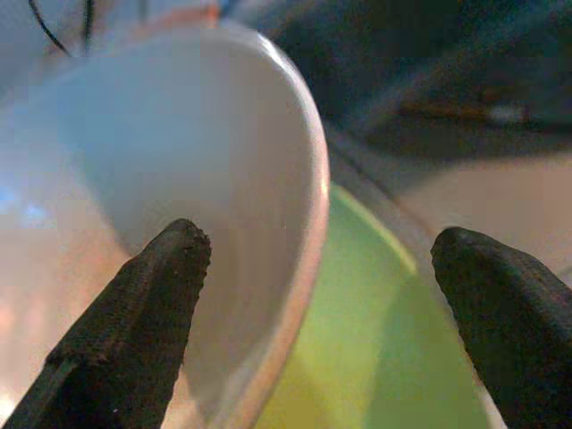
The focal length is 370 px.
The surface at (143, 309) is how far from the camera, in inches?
2.7 in
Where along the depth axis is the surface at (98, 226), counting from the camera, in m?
0.161 m
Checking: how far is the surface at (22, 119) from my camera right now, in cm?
14.7 cm
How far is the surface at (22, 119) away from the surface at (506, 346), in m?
0.182 m
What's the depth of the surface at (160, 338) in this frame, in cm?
7.3 cm
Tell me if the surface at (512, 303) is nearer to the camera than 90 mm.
Yes
